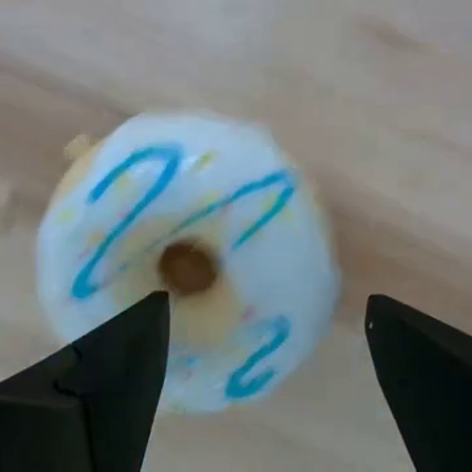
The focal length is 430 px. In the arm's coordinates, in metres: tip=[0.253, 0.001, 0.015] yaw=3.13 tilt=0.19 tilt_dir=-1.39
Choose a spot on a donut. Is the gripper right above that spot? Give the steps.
Donut: pixel (184, 216)
Going straight down, the gripper lands at: (270, 308)
Offset right in the image ≈ -0.021 m
Offset up in the image ≈ 0.024 m
Image right, in the arm's axes = (cos(yaw), sin(yaw)) = (cos(3.13), sin(3.13)) = (-1.000, 0.012)
Image up, in the arm's axes = (-sin(yaw), cos(yaw)) = (-0.012, -1.000)
Move = offset right × image right + offset up × image up = -0.021 × (-1.000, 0.012) + 0.024 × (-0.012, -1.000) = (0.021, -0.024) m
Goal = tip + move = (0.253, 0.001) + (0.021, -0.024) = (0.274, -0.023) m
Length of the move = √(0.021² + (-0.024)²) = 0.032 m
Lined up (within 0.02 m)? 0.032 ≥ 0.02, so no
